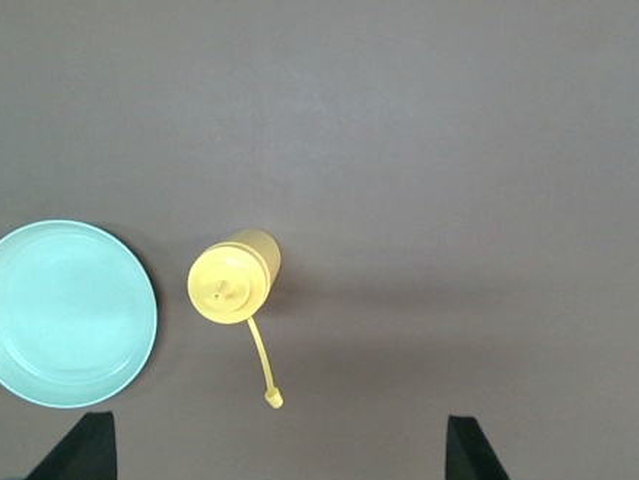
<question>Check which of point (251, 276) and point (92, 148) is farther from the camera. Answer in a sentence.</question>
<answer>Ranking point (251, 276) and point (92, 148) by depth, the farther comes out as point (92, 148).</answer>
<question>In this picture, how far from the camera is point (234, 168)? Answer in a sentence.</question>
<answer>From where the picture was taken, point (234, 168) is about 59.6 cm away.</answer>
<question>What depth would a depth sensor at the camera report for point (263, 199)? Answer in a sentence.</question>
<answer>From the look of it, point (263, 199) is 59.9 cm from the camera.</answer>
